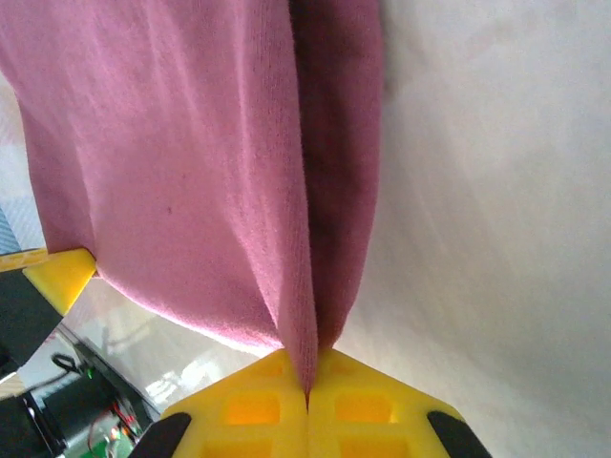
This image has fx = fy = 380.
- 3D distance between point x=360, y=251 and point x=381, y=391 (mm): 35
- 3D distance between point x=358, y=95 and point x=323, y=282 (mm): 47
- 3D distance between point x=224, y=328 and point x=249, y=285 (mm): 27
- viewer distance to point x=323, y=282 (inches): 4
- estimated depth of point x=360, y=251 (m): 0.09
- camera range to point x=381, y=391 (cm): 7
